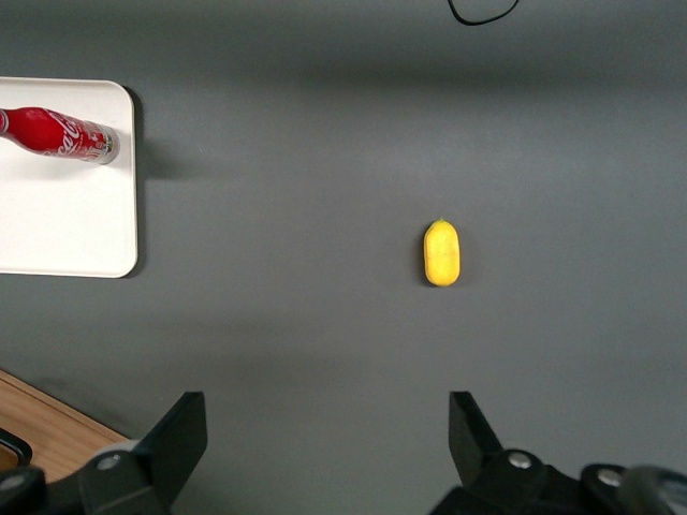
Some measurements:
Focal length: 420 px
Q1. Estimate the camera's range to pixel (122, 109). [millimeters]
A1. About 557 mm.

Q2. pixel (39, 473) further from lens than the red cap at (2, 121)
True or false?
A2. False.

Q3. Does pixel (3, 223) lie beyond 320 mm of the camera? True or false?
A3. True.

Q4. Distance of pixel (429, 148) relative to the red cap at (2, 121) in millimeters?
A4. About 477 mm.

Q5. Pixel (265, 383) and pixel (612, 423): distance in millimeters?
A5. About 513 mm.

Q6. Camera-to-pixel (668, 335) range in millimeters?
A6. About 587 mm.

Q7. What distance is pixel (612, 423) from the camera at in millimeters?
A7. About 603 mm.

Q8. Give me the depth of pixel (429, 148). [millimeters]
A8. About 561 mm.

